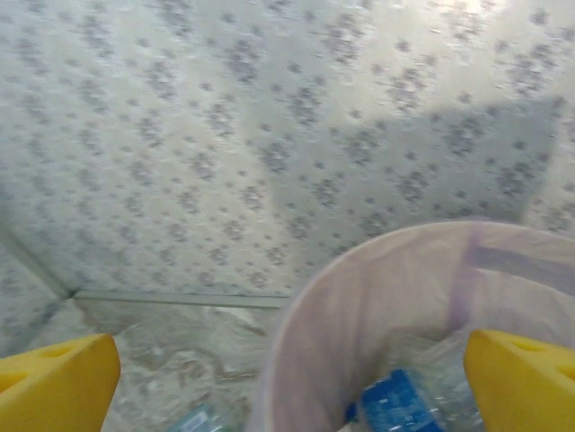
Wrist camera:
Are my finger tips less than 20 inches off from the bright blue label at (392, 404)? yes
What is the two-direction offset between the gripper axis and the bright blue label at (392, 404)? right: 3.2 inches, down: 7.0 inches
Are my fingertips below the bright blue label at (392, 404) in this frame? no
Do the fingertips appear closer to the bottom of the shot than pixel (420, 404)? no
